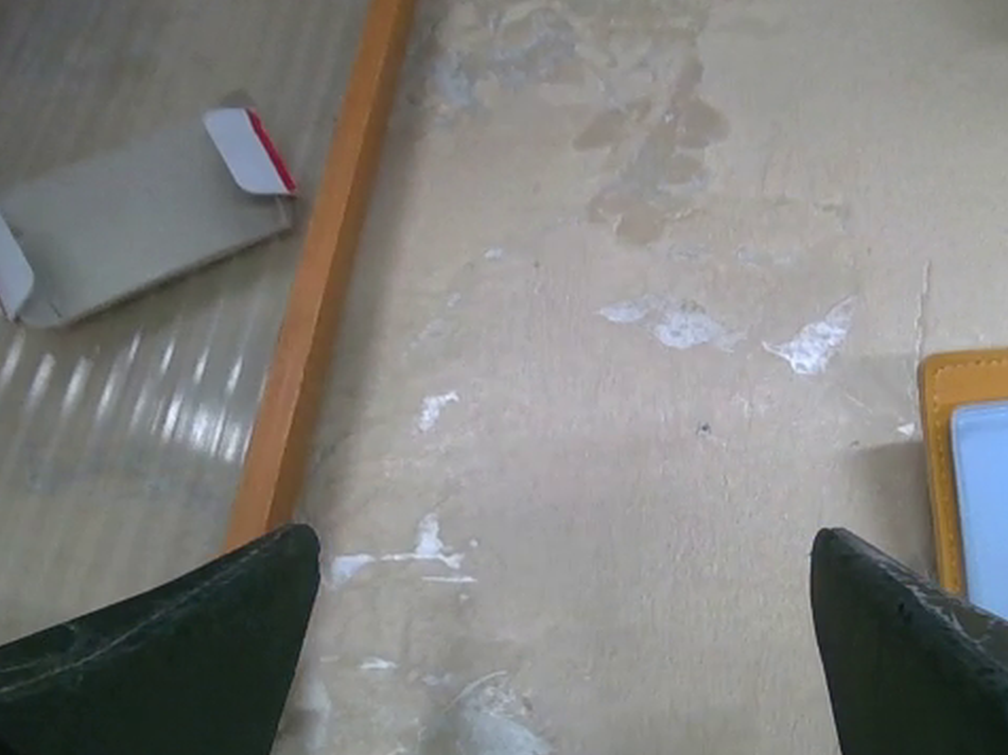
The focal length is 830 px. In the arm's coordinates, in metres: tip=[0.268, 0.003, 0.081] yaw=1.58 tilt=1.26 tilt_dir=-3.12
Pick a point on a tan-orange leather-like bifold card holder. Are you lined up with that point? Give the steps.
Tan-orange leather-like bifold card holder: pixel (1004, 374)
Spot straight below the gripper: (587, 615)
Error right in the picture ≈ 0.100 m
Error up in the picture ≈ 0.049 m
Picture right, in the arm's axes = (cos(yaw), sin(yaw)) = (cos(1.58), sin(1.58)) = (-0.009, 1.000)
Picture up, in the arm's axes = (-sin(yaw), cos(yaw)) = (-1.000, -0.009)
Move = error right * picture right + error up * picture up = 0.100 * (-0.009, 1.000) + 0.049 * (-1.000, -0.009) = (-0.050, 0.100) m
New position = tip + move = (0.268, 0.003) + (-0.050, 0.100) = (0.218, 0.103) m
Distance to move = sqrt((-0.050)^2 + 0.100^2) = 0.112 m
Lined up (within 0.02 m)? 0.112 >= 0.02, so no
